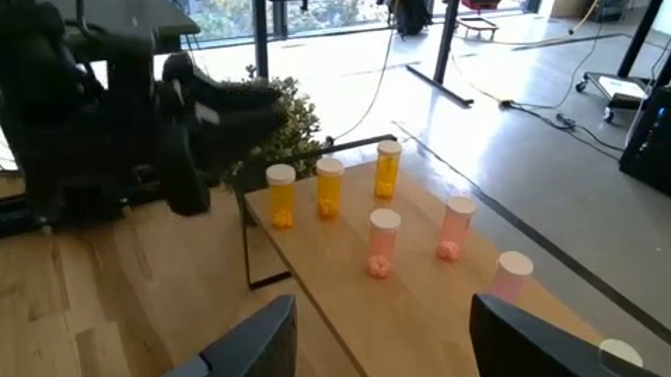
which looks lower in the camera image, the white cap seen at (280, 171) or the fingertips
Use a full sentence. In the camera image, the fingertips appear lower than the white cap seen at (280, 171).
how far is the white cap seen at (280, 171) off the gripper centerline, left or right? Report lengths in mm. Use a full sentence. The lateral move that lines the hand up with the white cap seen at (280, 171) is 75mm to the left.
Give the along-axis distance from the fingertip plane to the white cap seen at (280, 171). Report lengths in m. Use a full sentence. The axial distance from the jaws to the white cap seen at (280, 171) is 0.333m.
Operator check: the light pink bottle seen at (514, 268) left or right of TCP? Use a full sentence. The light pink bottle seen at (514, 268) is positioned to the gripper's right.
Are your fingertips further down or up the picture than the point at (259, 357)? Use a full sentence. In the picture, the fingertips appear further up.
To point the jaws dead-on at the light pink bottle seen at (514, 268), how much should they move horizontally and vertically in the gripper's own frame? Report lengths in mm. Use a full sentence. In the end effector's frame, pointing the fingers straight at the light pink bottle seen at (514, 268) calls for a shift of 118mm to the right and 91mm down.
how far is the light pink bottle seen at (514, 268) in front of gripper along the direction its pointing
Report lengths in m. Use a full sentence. The forward distance from the fingertips along the gripper's axis to the light pink bottle seen at (514, 268) is 0.222m.
